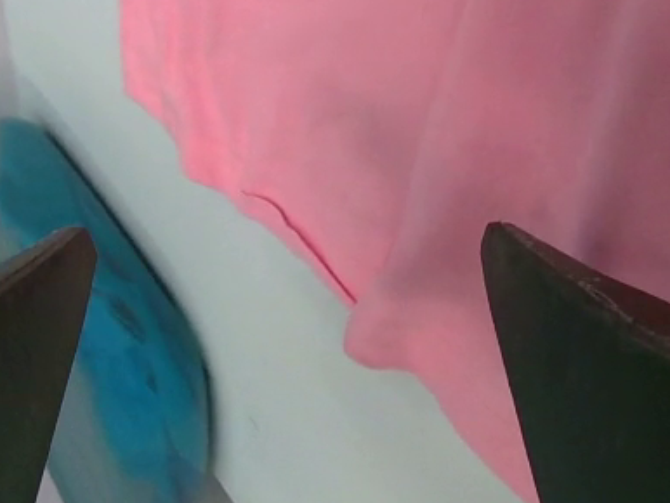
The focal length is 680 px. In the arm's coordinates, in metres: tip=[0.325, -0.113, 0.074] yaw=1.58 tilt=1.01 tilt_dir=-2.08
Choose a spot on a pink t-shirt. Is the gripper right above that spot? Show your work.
Pink t-shirt: pixel (478, 2)
Spot straight below the gripper: (467, 170)
Error right in the image: about -0.003 m
Error up in the image: about 0.045 m
Image right, in the arm's axes = (cos(yaw), sin(yaw)) = (cos(1.58), sin(1.58)) = (-0.009, 1.000)
Image up, in the arm's axes = (-sin(yaw), cos(yaw)) = (-1.000, -0.009)
Move = error right * image right + error up * image up = -0.003 * (-0.009, 1.000) + 0.045 * (-1.000, -0.009) = (-0.045, -0.003) m
Target = tip + move = (0.325, -0.113) + (-0.045, -0.003) = (0.280, -0.116) m
Distance to move = sqrt((-0.045)^2 + (-0.003)^2) = 0.045 m
Lined up (within 0.02 m)? 0.045 >= 0.02, so no
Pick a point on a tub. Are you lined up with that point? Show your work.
Tub: pixel (174, 437)
Spot straight below the gripper: (467, 170)
Error right in the image: about -0.174 m
Error up in the image: about -0.241 m
Image right, in the arm's axes = (cos(yaw), sin(yaw)) = (cos(1.58), sin(1.58)) = (-0.009, 1.000)
Image up, in the arm's axes = (-sin(yaw), cos(yaw)) = (-1.000, -0.009)
Move = error right * image right + error up * image up = -0.174 * (-0.009, 1.000) + (-0.241) * (-1.000, -0.009) = (0.243, -0.172) m
Target = tip + move = (0.325, -0.113) + (0.243, -0.172) = (0.568, -0.285) m
Distance to move = sqrt(0.243^2 + (-0.172)^2) = 0.298 m
Lined up (within 0.02 m)? 0.298 >= 0.02, so no
